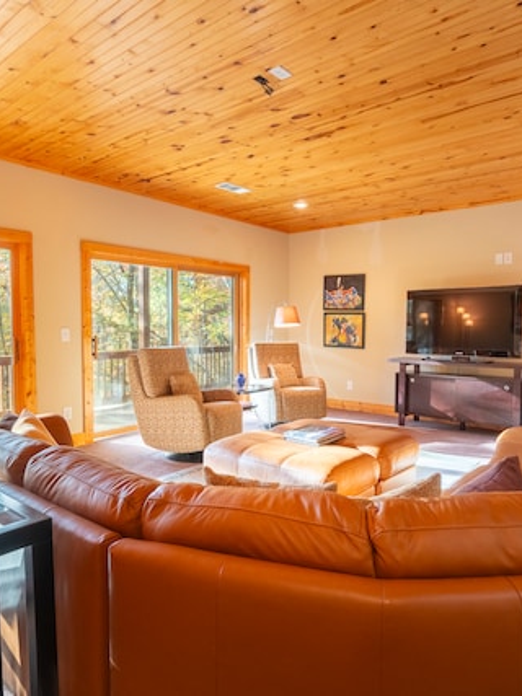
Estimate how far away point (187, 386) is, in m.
4.348
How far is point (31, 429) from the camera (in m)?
2.097
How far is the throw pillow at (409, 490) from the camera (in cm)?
151.5
